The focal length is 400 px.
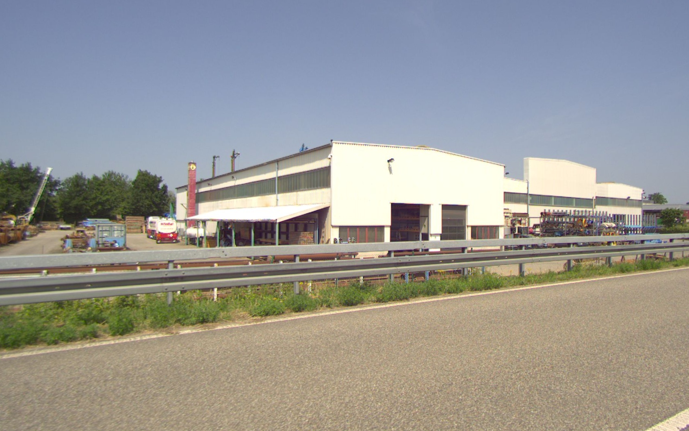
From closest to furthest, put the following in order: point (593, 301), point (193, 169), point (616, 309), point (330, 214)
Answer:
point (616, 309)
point (593, 301)
point (330, 214)
point (193, 169)

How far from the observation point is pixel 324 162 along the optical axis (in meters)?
29.6

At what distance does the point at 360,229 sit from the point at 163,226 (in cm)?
3335

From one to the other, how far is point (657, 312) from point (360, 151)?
25.4 m

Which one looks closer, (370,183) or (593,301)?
(593,301)

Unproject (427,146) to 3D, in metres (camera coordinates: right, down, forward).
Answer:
(7.15, -5.67, 34.31)

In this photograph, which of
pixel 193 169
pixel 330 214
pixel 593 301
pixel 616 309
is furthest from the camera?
pixel 193 169

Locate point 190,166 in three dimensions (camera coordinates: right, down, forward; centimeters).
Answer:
(-2249, -692, 5848)

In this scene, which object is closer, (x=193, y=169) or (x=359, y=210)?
(x=359, y=210)

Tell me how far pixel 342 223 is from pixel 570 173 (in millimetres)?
52087

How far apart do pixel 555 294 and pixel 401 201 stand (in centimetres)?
3166

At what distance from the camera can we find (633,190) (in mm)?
78942

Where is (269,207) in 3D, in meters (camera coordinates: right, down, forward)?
(-5.97, -0.63, 32.11)

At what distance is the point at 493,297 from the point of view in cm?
666

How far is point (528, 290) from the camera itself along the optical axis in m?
7.30

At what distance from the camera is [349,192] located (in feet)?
97.7

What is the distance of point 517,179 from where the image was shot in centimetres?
5698

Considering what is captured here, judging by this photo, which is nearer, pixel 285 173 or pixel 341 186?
pixel 341 186

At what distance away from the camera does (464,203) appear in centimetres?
3716

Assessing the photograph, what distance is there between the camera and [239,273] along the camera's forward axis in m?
6.00

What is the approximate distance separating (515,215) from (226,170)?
39.8 m

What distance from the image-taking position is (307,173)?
3176cm

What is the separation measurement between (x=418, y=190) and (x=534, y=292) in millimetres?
26946
